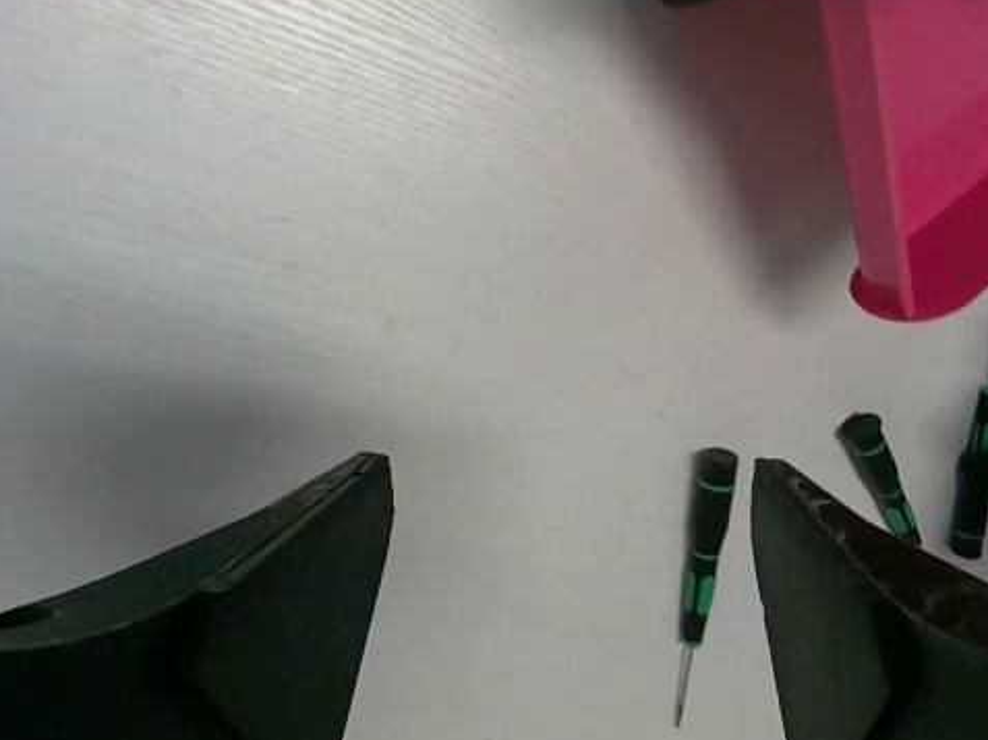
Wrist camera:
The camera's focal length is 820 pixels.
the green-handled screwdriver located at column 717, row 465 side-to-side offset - 5.7 cm right.
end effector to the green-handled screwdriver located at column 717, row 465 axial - 11.7 cm.
